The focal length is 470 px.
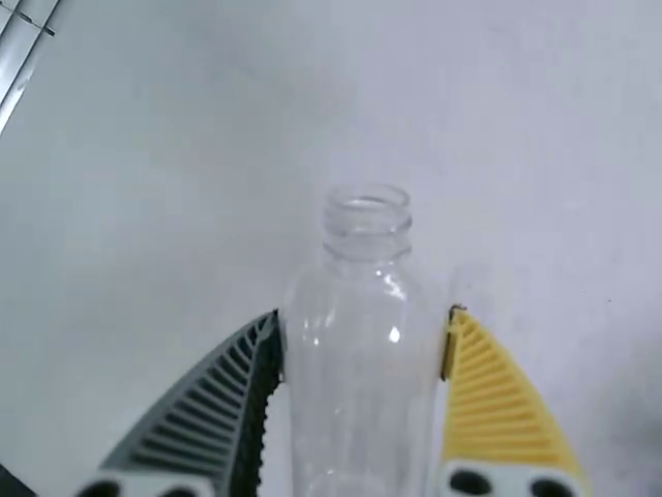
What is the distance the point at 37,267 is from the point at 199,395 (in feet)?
0.85

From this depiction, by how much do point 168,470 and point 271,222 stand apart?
8.17 inches

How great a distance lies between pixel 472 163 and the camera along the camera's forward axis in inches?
10.43

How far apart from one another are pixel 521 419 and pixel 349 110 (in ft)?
0.72

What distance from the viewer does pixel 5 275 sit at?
0.30 m

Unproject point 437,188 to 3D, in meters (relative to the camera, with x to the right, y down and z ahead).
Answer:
(0.060, -0.034, 0.266)

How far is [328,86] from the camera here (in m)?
0.28

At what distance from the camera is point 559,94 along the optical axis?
10.18 inches

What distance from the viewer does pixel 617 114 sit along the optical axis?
25.4cm

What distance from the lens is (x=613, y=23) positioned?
25.4cm

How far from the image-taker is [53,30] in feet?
0.98

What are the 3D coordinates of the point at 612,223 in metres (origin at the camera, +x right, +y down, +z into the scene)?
(0.151, -0.014, 0.253)

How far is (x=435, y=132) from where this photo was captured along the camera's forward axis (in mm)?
268

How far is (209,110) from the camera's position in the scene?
11.28 inches

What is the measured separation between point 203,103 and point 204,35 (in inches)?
1.66

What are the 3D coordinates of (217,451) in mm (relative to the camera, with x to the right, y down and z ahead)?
(-20, 36, 82)

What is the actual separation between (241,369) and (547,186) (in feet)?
0.71

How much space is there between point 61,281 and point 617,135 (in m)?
0.34
